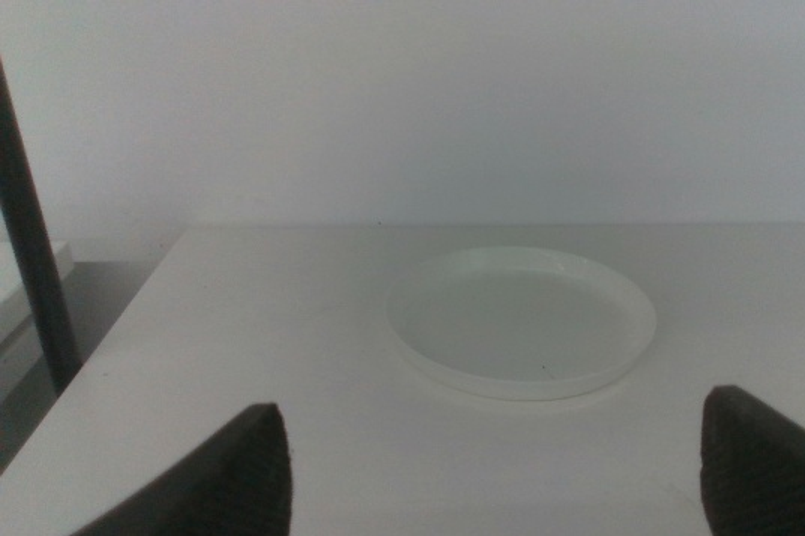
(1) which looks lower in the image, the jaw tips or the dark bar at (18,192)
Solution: The jaw tips
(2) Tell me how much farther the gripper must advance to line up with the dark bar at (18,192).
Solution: Around 27.2 cm
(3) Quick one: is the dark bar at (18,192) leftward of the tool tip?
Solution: Yep
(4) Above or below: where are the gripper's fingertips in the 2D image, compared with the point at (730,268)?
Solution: Below
